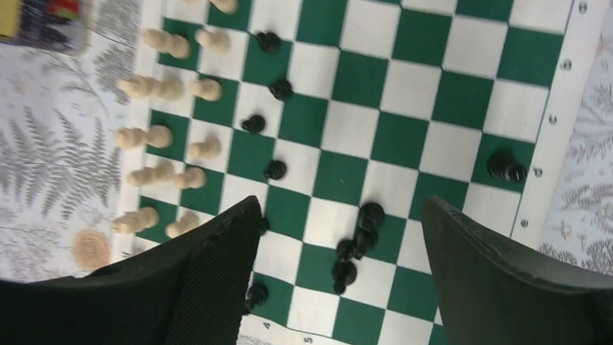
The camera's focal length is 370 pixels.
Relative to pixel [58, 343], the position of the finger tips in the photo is higher.
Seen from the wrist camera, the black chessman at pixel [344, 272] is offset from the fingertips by 0.1 centimeters right.
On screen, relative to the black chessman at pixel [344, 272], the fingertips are higher.
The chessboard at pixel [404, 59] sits 15.0 centimeters from the gripper's fingertips.
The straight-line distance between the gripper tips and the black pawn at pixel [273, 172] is 13.9 centimeters.
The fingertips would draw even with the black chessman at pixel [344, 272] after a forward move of 3.1 centimeters.
